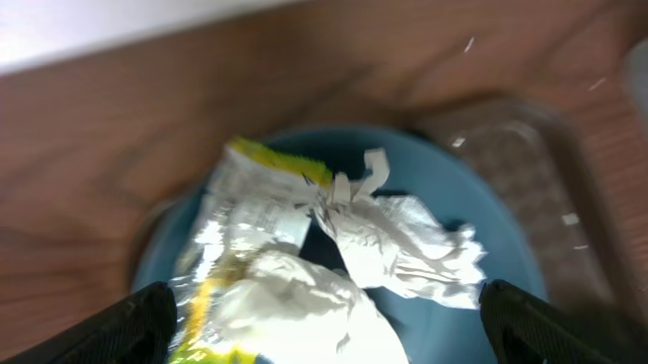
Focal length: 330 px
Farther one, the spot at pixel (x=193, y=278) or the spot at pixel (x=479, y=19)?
The spot at pixel (x=479, y=19) is the farther one.

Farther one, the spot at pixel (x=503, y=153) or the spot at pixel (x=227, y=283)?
The spot at pixel (x=503, y=153) is the farther one.

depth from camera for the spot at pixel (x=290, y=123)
The depth is 23 cm.

